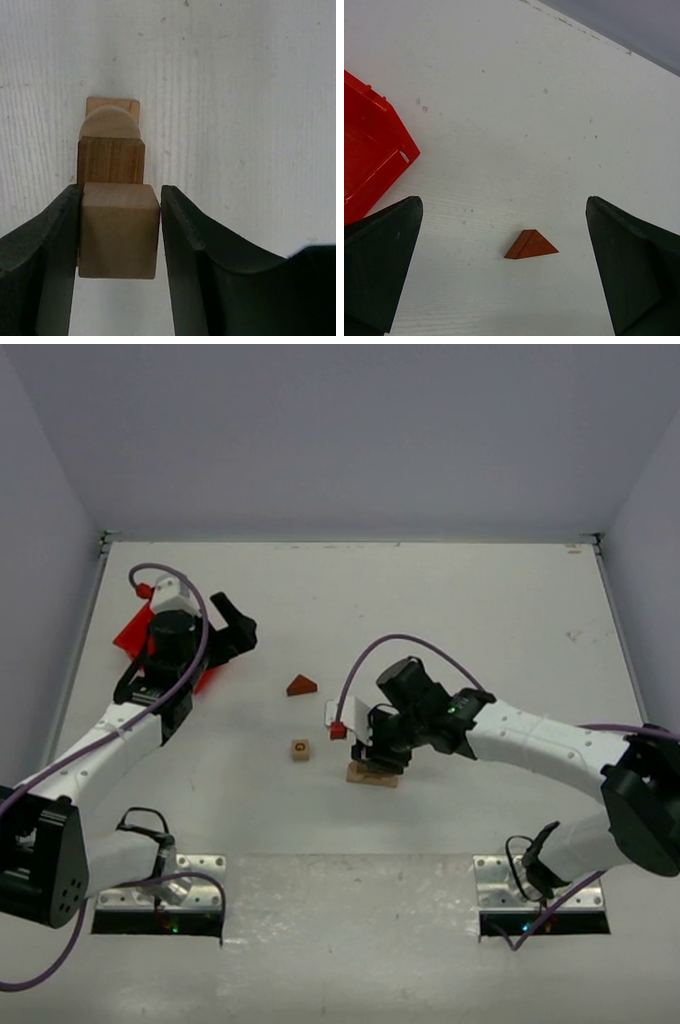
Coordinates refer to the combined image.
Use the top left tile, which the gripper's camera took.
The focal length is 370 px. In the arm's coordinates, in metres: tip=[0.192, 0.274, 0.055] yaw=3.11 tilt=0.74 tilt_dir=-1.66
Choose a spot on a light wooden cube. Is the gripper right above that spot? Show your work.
Light wooden cube: at (120, 230)
Where the gripper would land: (123, 183)
Offset right in the picture ≈ -0.003 m
Offset up in the picture ≈ -0.011 m
Picture right, in the arm's axes = (cos(yaw), sin(yaw)) = (cos(3.11), sin(3.11)) = (-1.000, 0.032)
Picture up, in the arm's axes = (-sin(yaw), cos(yaw)) = (-0.032, -1.000)
Move = offset right × picture right + offset up × picture up = -0.003 × (-1.000, 0.032) + (-0.011) × (-0.032, -1.000) = (0.003, 0.011) m
Target = tip + move = (0.192, 0.274) + (0.003, 0.011) = (0.195, 0.285) m
Distance to move = √(0.003² + 0.011²) = 0.011 m
Lined up (within 0.02 m)? 0.011 < 0.02, so yes
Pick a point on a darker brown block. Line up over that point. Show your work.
Darker brown block: at (111, 161)
Where the gripper would land: (123, 183)
Offset right in the picture ≈ -0.005 m
Offset up in the picture ≈ 0.007 m
Picture right, in the arm's axes = (cos(yaw), sin(yaw)) = (cos(3.11), sin(3.11)) = (-1.000, 0.032)
Picture up, in the arm's axes = (-sin(yaw), cos(yaw)) = (-0.032, -1.000)
Move = offset right × picture right + offset up × picture up = -0.005 × (-1.000, 0.032) + 0.007 × (-0.032, -1.000) = (0.005, -0.007) m
Target = tip + move = (0.192, 0.274) + (0.005, -0.007) = (0.197, 0.267) m
Distance to move = √(0.005² + (-0.007)²) = 0.009 m
Lined up already (within 0.02 m)? 0.009 < 0.02, so yes
